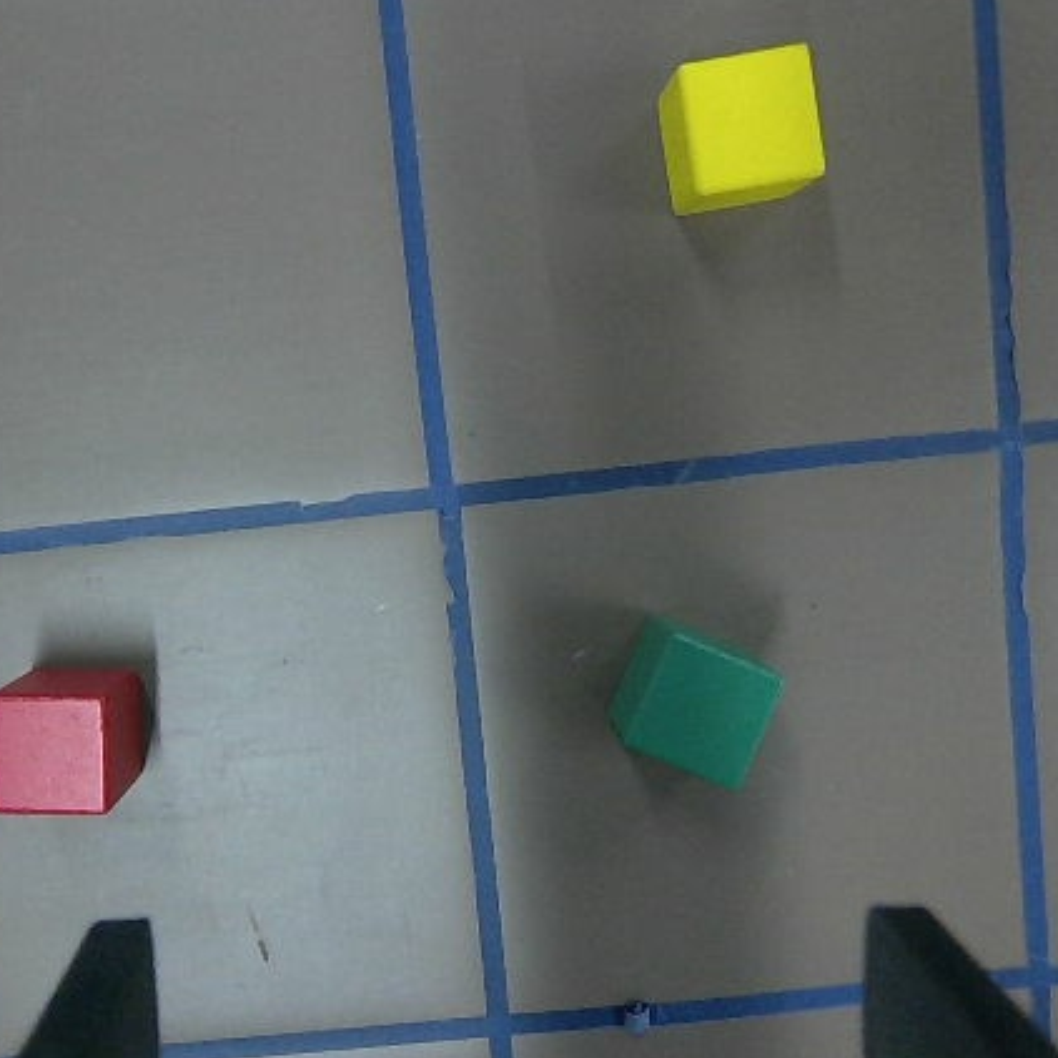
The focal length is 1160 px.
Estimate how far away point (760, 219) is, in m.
0.489
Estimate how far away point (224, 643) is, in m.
0.511
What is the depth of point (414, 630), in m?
0.507
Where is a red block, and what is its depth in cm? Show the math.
Location: (66, 730)
Edge pixels: (68, 670), (68, 813)
Apparent size = 813 - 670 = 143 px
Real size ~ 6.0 cm
Distance = focal length * real size / apparent size = 1160 * 6.0 / 143 = 48.7 cm
